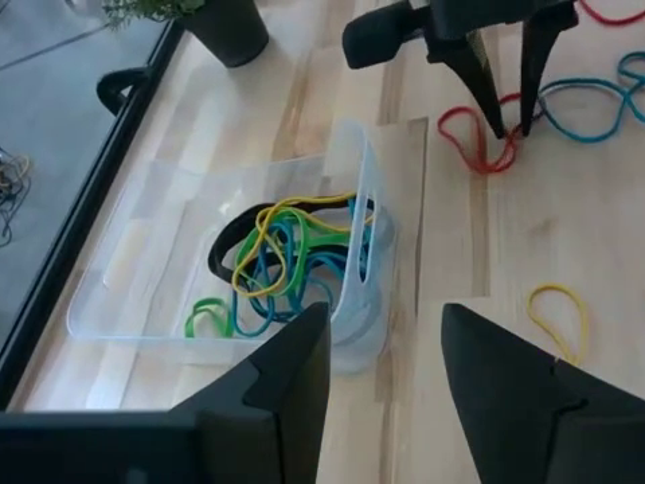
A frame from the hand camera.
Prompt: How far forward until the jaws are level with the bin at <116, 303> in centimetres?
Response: around 24.9cm

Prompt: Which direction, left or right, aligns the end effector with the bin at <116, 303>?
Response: left

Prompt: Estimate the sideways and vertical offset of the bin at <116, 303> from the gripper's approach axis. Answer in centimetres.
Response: left 21.8cm, down 12.5cm

